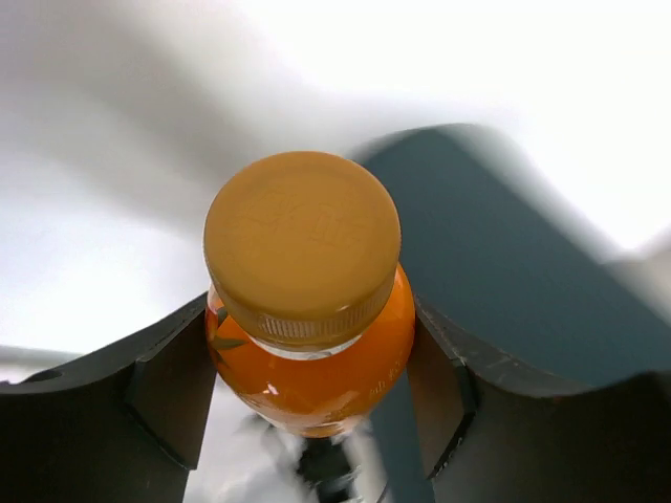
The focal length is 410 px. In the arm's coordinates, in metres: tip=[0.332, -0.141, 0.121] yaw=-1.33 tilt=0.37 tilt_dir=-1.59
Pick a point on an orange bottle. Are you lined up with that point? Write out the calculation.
Orange bottle: pixel (310, 311)
Going straight down, the gripper lands at: (240, 113)
Gap right in the picture ≈ -0.009 m (as if seen from straight overhead; perspective puts the point's pixel right of the landing spot)
Gap up in the picture ≈ 0.064 m (as if seen from straight overhead; perspective puts the point's pixel below the landing spot)
Picture right, in the arm's axes = (cos(yaw), sin(yaw)) = (cos(-1.33), sin(-1.33)) = (0.238, -0.971)
Picture up, in the arm's axes = (-sin(yaw), cos(yaw)) = (0.971, 0.238)
Move = gap right * picture right + gap up * picture up = -0.009 * (0.238, -0.971) + 0.064 * (0.971, 0.238) = (0.060, 0.024) m
Goal = tip + move = (0.332, -0.141) + (0.060, 0.024) = (0.392, -0.117) m
Distance to move = sqrt(0.060^2 + 0.024^2) = 0.065 m
Lined up (within 0.02 m)? 0.065 >= 0.02, so no
